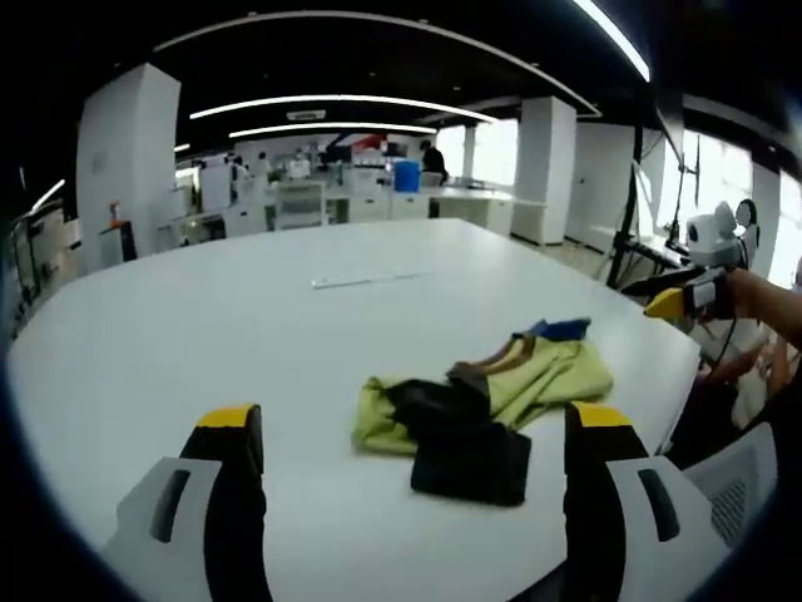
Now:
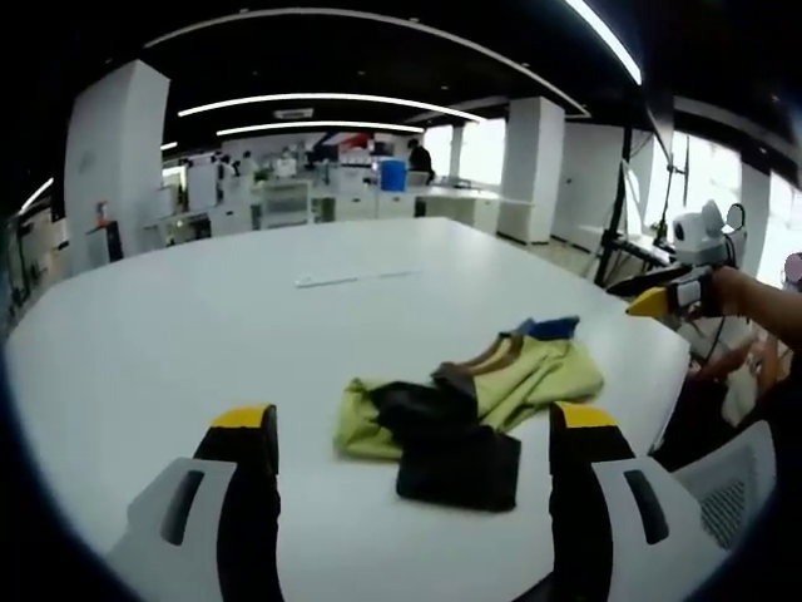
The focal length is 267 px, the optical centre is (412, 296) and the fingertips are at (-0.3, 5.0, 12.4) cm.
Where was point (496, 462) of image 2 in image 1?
[508, 458]
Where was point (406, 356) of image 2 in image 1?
[421, 355]
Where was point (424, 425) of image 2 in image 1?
[438, 422]
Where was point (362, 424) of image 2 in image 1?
[379, 420]
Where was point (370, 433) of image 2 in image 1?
[386, 428]
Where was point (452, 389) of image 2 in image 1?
[467, 388]
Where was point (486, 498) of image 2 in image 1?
[497, 493]
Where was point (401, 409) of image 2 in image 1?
[417, 406]
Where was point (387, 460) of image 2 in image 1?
[403, 455]
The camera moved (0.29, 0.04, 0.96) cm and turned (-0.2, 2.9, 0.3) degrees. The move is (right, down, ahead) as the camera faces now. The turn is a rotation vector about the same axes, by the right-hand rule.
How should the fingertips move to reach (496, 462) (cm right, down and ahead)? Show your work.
Same point in image 1: (508, 458)
Lens distortion: too large to triangulate
Estimated depth ≈ 19.2 cm
Right of the camera ≈ 7.4 cm
Down from the camera ≈ 14.5 cm
From the fingertips = (right, down, depth) − fingertips = (7.4, 14.5, 19.2) − (-0.3, 5.0, 12.4) = (7.7, 9.5, 6.8) cm
Would the fingertips close on that exact spot? no
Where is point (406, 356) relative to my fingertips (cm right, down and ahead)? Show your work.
Same point in image 1: (421, 355)
Lens distortion: small
Without the rotation = (421, 355) rotated by (0.2, -2.9, -0.3) degrees = (408, 354)
Disparity in x = 408 − 406 = 2 px, too small to triangulate
Estimated depth ≈ 34.8 cm
Right of the camera ≈ -0.7 cm
Down from the camera ≈ 8.0 cm
From the fingertips = (right, down, depth) − fingertips = (-0.7, 8.0, 34.8) − (-0.3, 5.0, 12.4) = (-0.4, 3.0, 22.4) cm
Would the fingertips close on that exact spot? no
